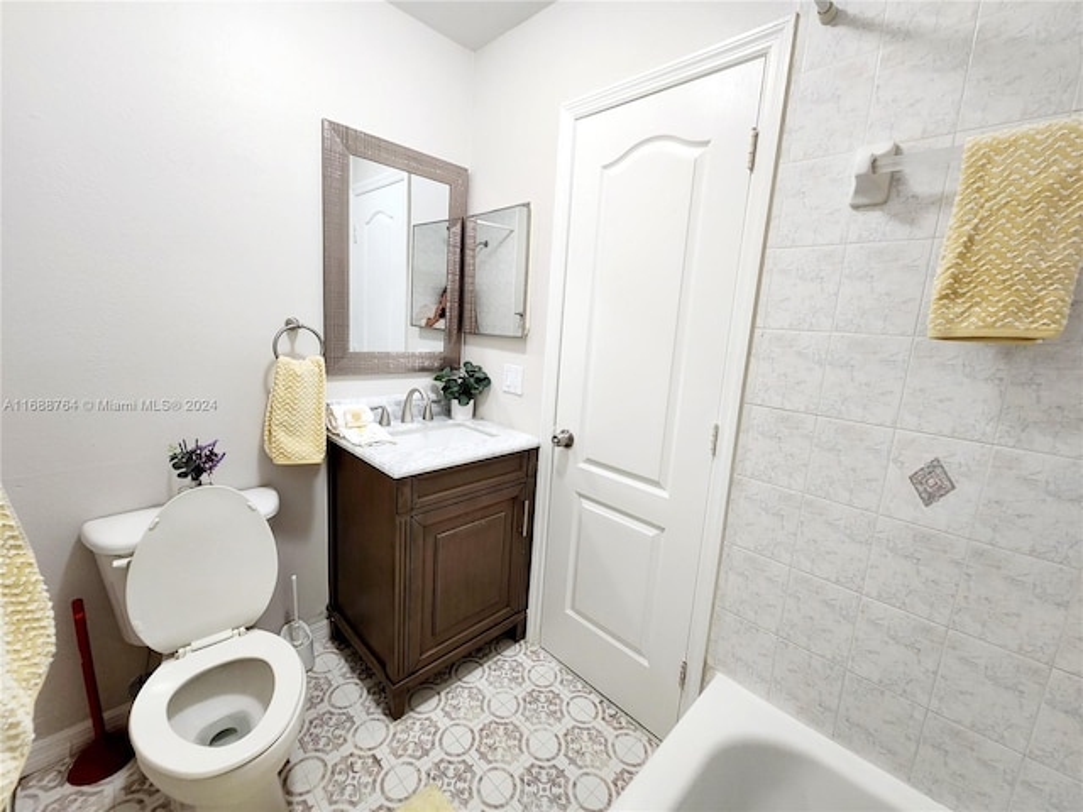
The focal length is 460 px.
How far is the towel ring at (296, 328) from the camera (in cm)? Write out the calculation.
Opposite edges: (271, 344), (324, 344)
Real size ≈ 18.5 cm
Apparent size = 324 − 271 = 53 px
Depth = focal length × real size / apparent size = 460 × 18.5 / 53 = 160.6 cm
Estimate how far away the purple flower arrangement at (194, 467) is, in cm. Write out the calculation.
Opposite edges: (168, 457), (226, 457)
Real size ≈ 17.4 cm
Apparent size = 226 − 168 = 58 px
Depth = focal length × real size / apparent size = 460 × 17.4 / 58 = 138.0 cm
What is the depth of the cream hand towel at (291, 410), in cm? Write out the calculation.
Opposite edges: (293, 357), (293, 465)
Real size ≈ 36.4 cm
Apparent size = 465 − 357 = 108 px
Depth = focal length × real size / apparent size = 460 × 36.4 / 108 = 155.0 cm
